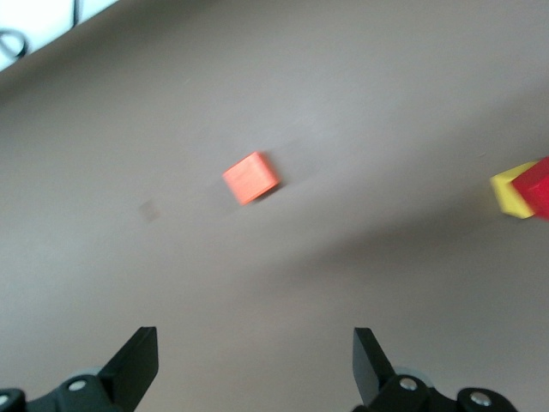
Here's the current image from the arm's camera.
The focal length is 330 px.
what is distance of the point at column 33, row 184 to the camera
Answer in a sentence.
The scene depth at the point at column 33, row 184 is 52.6 cm.
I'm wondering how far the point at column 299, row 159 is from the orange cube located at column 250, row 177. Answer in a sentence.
As the crow flies, the orange cube located at column 250, row 177 to the point at column 299, row 159 is 7.7 cm.
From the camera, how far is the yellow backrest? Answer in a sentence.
I can't find the yellow backrest in this picture.
